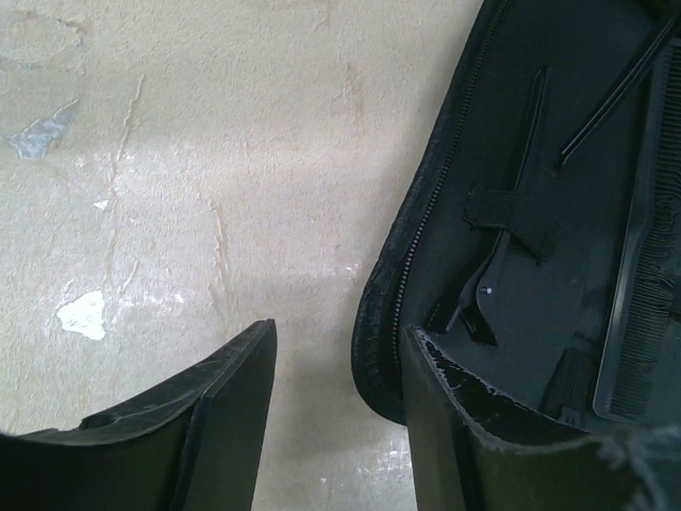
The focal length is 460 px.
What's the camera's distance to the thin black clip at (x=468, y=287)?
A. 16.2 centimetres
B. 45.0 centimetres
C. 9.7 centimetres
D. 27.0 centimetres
A.
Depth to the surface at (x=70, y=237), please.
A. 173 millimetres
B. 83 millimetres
A.
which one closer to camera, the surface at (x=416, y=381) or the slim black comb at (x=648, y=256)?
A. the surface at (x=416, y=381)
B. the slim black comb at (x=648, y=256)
A.
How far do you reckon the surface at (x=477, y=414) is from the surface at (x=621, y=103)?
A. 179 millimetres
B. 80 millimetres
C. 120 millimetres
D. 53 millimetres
A.
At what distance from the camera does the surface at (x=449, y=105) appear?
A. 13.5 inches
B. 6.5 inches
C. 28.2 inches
B.
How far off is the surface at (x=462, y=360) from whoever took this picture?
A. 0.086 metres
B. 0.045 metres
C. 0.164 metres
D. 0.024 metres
C.
